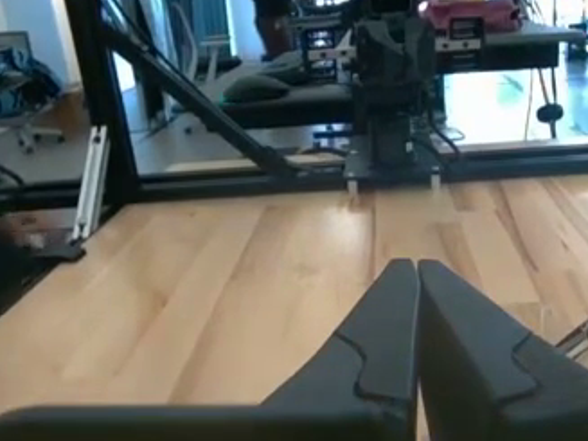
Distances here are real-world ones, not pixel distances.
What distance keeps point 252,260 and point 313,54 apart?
0.214m

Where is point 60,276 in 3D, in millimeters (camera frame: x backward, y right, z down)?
(-619, -231, 55)

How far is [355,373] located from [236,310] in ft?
1.477

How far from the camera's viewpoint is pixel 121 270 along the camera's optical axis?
24.16 inches

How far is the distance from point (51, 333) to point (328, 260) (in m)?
0.246

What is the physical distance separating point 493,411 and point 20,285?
0.619 m

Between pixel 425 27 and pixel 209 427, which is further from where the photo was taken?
pixel 425 27

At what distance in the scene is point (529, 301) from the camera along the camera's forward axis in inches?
17.94

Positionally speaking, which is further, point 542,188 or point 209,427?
point 542,188

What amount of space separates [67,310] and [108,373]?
0.126 metres

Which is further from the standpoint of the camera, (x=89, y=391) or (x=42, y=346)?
(x=42, y=346)

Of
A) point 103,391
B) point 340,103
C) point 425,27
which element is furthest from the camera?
point 340,103

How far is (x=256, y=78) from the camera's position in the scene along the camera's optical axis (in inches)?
43.01

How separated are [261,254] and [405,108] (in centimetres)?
27.1

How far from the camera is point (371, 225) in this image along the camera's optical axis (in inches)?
25.19

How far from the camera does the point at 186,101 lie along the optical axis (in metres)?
0.750

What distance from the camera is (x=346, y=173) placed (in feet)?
2.449

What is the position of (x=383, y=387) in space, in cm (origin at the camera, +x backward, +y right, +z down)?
(-6.1, 1.0, 1.7)

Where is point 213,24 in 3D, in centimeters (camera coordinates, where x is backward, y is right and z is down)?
(-509.9, -69.1, -170.6)

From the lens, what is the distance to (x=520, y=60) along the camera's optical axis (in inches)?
39.92

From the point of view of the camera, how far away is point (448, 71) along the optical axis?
3.367 ft

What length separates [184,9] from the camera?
5.091 meters

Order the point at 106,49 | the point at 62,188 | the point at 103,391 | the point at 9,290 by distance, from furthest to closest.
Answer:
1. the point at 62,188
2. the point at 106,49
3. the point at 9,290
4. the point at 103,391
